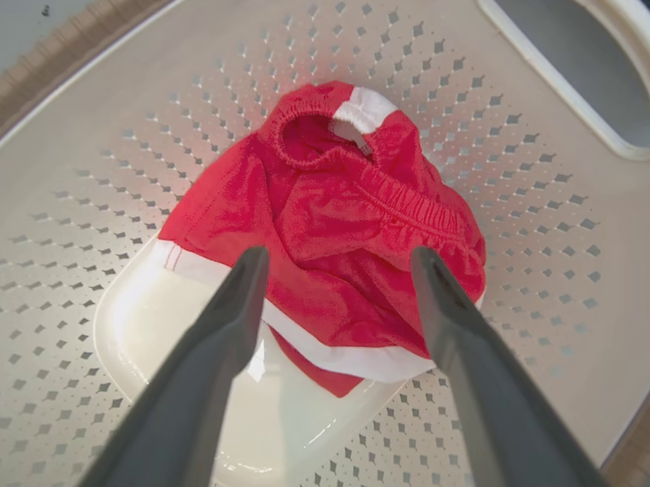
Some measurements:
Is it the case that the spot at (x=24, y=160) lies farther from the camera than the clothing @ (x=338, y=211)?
No.
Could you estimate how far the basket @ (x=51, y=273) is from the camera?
20.6cm.
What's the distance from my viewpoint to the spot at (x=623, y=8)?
10.7cm.
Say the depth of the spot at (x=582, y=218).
17.0cm.
